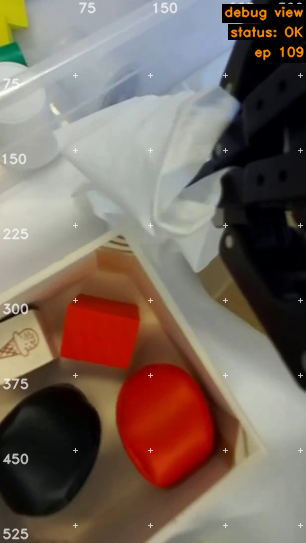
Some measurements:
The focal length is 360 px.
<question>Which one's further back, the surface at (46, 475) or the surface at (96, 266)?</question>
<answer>The surface at (96, 266)</answer>
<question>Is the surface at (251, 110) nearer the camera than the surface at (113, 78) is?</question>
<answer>Yes</answer>
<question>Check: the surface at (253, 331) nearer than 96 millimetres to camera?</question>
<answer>No</answer>
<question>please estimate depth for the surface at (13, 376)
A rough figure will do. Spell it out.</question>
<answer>One hundred eighty-six millimetres</answer>
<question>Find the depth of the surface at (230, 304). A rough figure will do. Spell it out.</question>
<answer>Two hundred thirteen millimetres</answer>
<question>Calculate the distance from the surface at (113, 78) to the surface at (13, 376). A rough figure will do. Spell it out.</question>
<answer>One hundred ninety millimetres</answer>
